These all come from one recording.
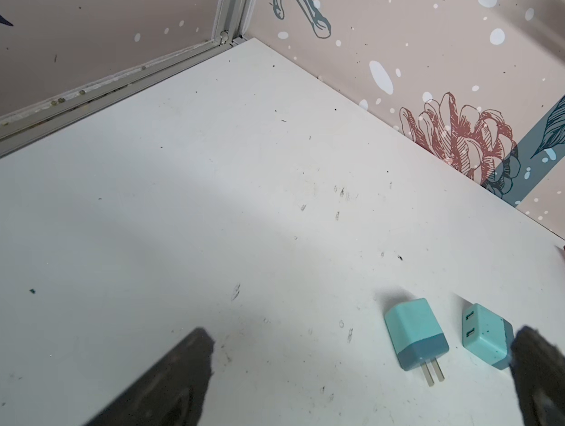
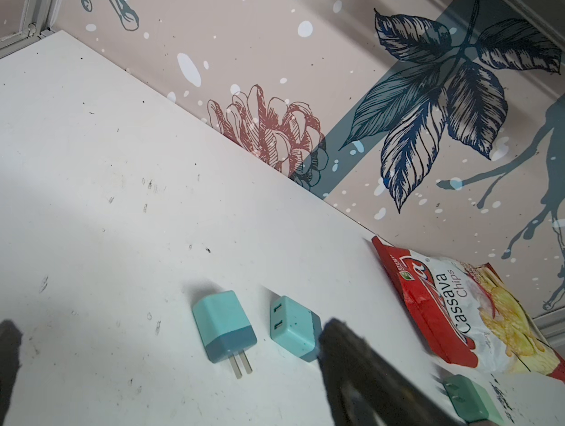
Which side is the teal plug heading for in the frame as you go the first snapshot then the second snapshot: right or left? left
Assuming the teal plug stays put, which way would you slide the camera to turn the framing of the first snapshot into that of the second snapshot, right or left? right
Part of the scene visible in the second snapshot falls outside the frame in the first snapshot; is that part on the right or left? right
